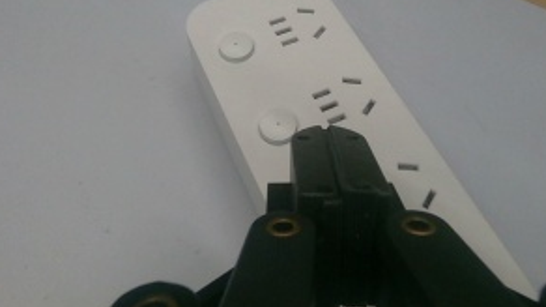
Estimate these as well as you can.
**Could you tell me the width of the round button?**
0.014 meters

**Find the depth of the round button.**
0.153 meters

